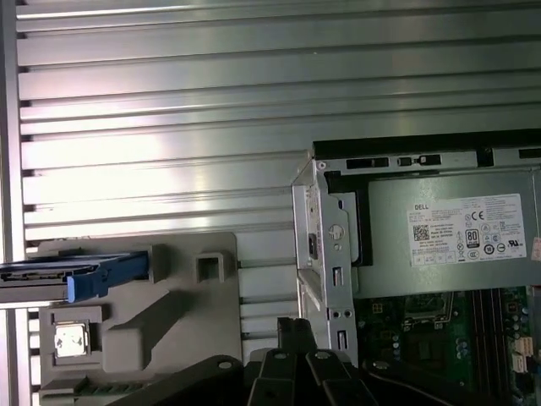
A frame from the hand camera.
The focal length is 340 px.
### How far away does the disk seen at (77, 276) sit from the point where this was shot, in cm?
21.1 cm from the camera.

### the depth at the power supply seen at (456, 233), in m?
Roughly 0.220 m from the viewpoint.

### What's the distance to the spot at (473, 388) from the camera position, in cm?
It's about 35.4 cm away.

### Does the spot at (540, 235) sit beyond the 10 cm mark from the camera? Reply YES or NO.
YES

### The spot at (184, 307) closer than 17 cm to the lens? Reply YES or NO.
NO

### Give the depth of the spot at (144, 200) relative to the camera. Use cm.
It's roughly 37.6 cm from the lens.

